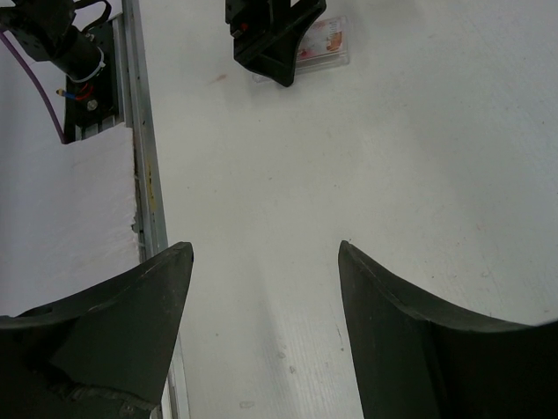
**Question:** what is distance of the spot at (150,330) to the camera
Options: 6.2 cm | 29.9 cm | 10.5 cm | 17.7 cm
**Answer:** 10.5 cm

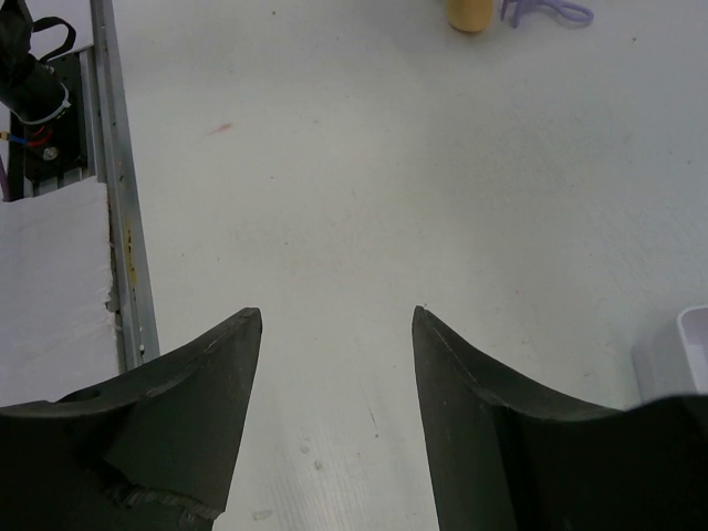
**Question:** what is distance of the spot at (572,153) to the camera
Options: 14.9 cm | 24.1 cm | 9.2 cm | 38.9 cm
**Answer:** 38.9 cm

